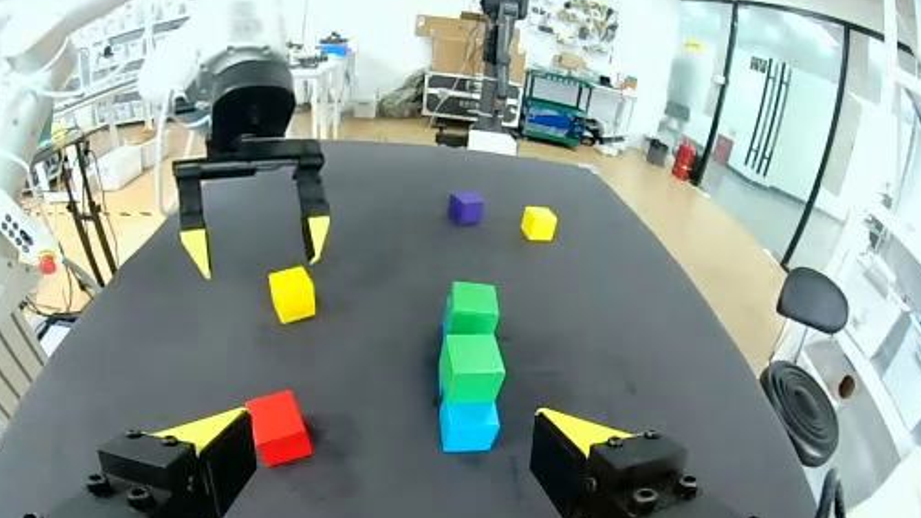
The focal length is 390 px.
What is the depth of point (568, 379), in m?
0.272
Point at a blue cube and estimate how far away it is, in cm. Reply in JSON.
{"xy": [471, 425], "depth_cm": 20.8}
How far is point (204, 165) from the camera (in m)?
0.286
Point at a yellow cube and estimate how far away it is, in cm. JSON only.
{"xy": [292, 288], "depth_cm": 29.2}
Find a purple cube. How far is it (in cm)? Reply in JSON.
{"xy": [465, 205], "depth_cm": 43.9}
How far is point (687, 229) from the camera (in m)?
2.319
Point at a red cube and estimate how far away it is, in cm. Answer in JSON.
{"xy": [279, 429], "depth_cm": 19.2}
